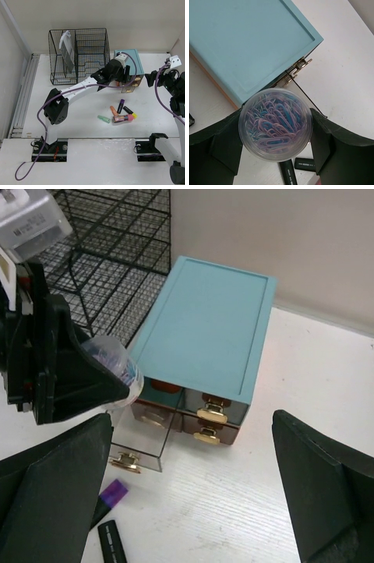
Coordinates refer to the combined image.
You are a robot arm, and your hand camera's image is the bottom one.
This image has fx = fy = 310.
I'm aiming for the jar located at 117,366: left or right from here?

Left.

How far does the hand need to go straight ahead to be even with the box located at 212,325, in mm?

244 mm.

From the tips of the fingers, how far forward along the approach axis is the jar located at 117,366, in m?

0.113 m.

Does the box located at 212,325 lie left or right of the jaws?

Right.

